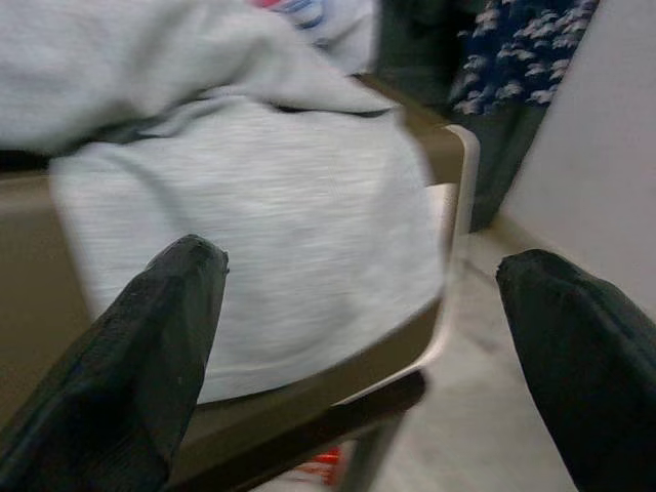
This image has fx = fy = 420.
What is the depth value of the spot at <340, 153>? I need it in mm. 216 millimetres.
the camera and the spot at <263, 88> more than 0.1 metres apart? Yes.
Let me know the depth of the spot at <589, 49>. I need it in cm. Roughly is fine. 104 centimetres.
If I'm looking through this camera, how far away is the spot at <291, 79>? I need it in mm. 220 millimetres.
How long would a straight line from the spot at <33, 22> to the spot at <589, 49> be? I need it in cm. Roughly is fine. 123 centimetres.
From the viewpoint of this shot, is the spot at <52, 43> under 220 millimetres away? Yes.
